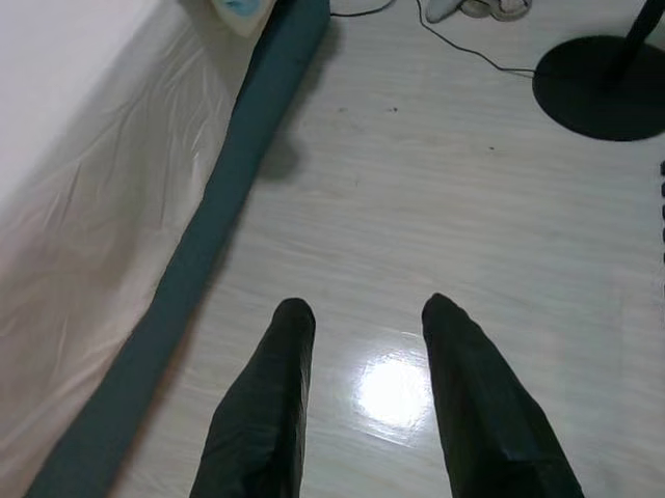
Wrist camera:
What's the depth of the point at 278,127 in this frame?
105.4 cm.
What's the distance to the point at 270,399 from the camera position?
6.8 cm.
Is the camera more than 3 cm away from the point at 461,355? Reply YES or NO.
YES.
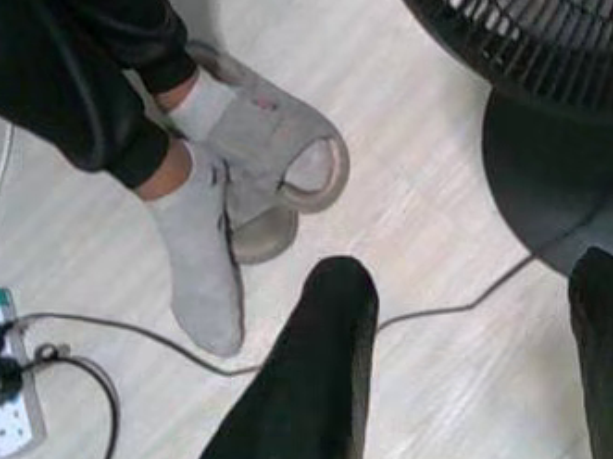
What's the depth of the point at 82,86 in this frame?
69.8 cm.
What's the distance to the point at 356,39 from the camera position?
87.2 cm.
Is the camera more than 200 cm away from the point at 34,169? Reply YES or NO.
NO.
